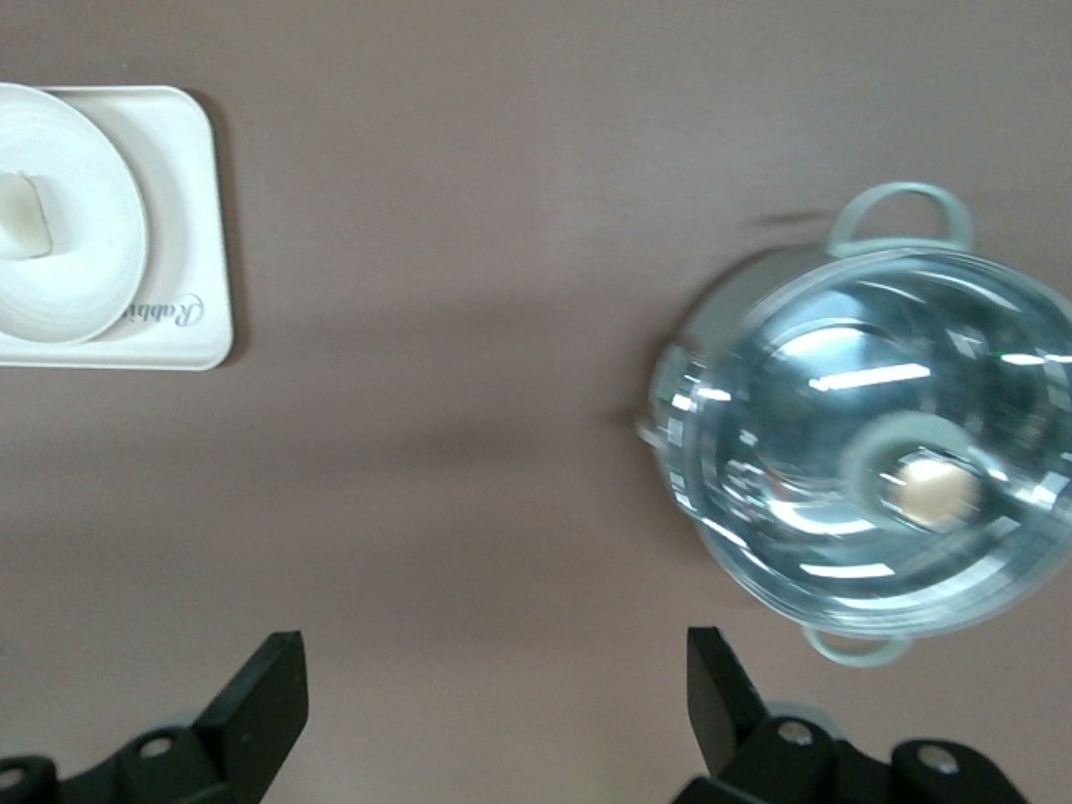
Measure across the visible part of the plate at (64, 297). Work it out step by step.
Actual size ≈ 18.5 cm
Edge pixels: (74, 109), (74, 342)
Size in pixels = 342 - 109 = 233 px
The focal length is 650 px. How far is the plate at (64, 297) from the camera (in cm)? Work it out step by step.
Depth = focal length × actual size / size in pixels = 650 × 18.5 / 233 = 51.6 cm
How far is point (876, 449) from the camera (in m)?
0.348
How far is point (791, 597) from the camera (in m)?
0.415
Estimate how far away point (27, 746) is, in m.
0.671
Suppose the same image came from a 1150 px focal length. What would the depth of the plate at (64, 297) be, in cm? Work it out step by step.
Depth = focal length × actual size / size in pixels = 1150 × 18.5 / 233 = 91.3 cm
